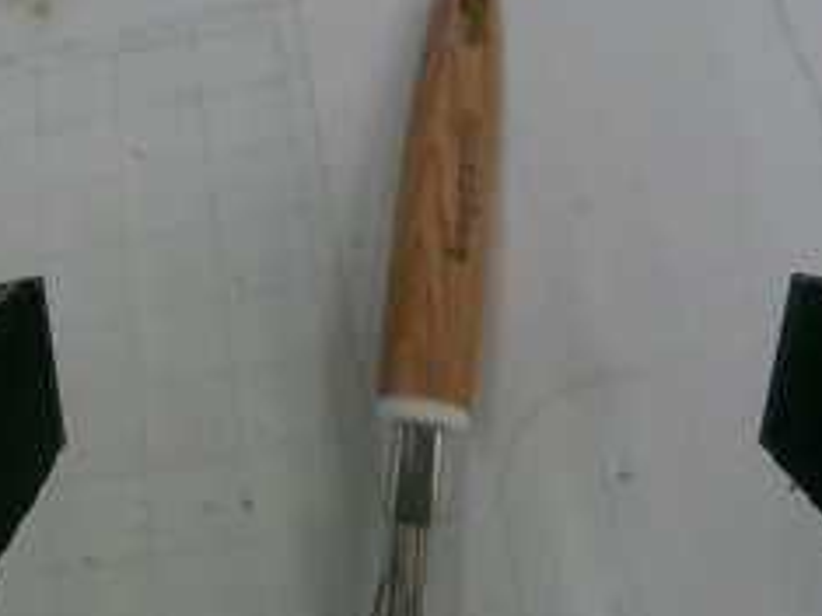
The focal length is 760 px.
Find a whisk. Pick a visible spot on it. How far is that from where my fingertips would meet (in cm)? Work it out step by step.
Where the fingertips would meet: at (388, 319), depth ≈ 11.2 cm
Whisk: at (438, 260), depth ≈ 16.3 cm
Forward = object depth - fingertip depth = 16.3 - 11.2 = 5.1 cm
Right of the fingertips ≈ 1.5 cm
Down from the fingertips ≈ -1.0 cm
Total distance = √(forward² + right² + down²) = √(5.1² + 1.5² + (-1.0)²) = 5.4 cm
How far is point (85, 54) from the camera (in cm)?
21.9
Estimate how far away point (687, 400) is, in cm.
17.0
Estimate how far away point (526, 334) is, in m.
0.179
